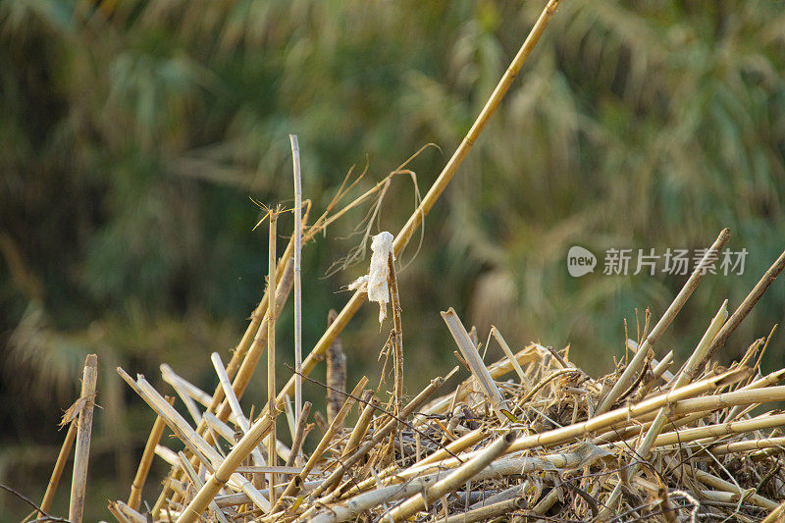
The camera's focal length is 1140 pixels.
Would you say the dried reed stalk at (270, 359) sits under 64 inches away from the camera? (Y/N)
N
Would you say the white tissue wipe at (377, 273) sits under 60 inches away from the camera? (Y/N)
N
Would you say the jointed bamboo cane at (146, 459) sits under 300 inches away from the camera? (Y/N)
Y
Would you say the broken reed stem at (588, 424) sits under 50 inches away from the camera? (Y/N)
N
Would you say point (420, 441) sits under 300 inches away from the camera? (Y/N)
Y
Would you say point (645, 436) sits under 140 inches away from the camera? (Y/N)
Y
